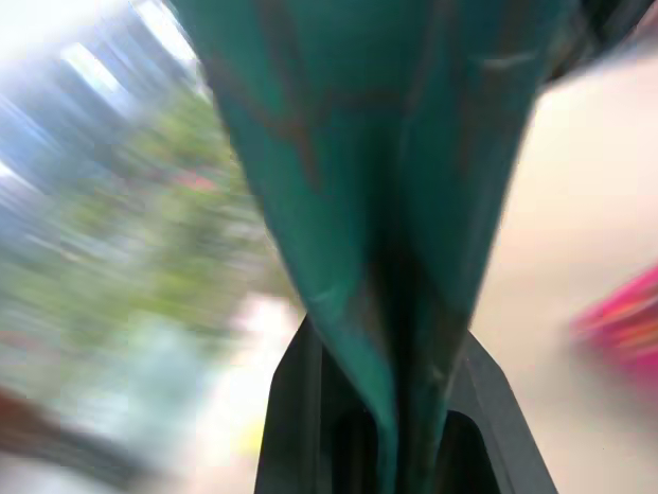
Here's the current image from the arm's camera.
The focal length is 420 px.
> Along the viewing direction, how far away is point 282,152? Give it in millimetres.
53
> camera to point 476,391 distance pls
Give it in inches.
2.5
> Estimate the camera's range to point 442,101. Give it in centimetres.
5.4
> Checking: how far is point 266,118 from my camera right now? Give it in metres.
0.051
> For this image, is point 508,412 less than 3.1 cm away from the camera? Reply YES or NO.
NO
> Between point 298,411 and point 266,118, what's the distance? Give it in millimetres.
42
